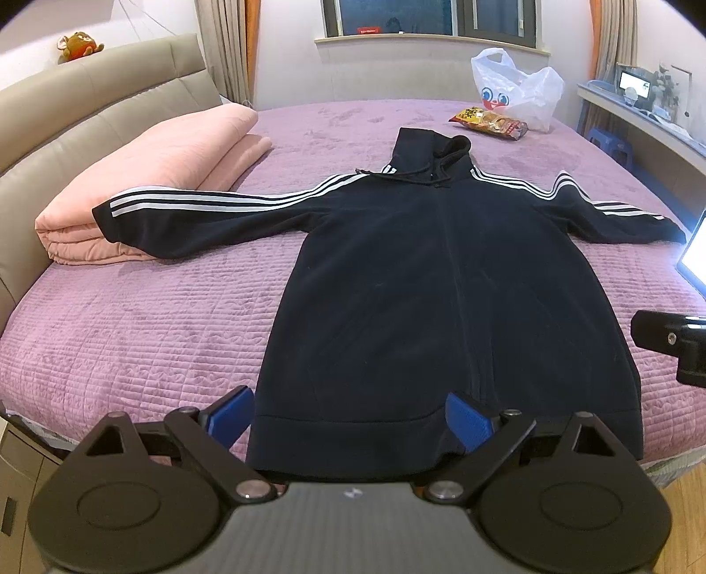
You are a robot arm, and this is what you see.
Quick sanity check: pixel x=223, y=86 more than 300 centimetres out from the camera? No
Find the distance between pixel x=292, y=324 and the camera. About 40.9 centimetres
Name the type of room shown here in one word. Bedroom
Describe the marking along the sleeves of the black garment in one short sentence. White stripes run along the length of each sleeve.
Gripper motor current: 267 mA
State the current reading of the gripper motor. 267 mA
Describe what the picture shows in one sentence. A black zip-up hooded jacket is spread out with its sleeves extended on a purple quilted bed, with a folded pink blanket, a snack bag and a white plastic bag nearby and a gripper in the foreground.
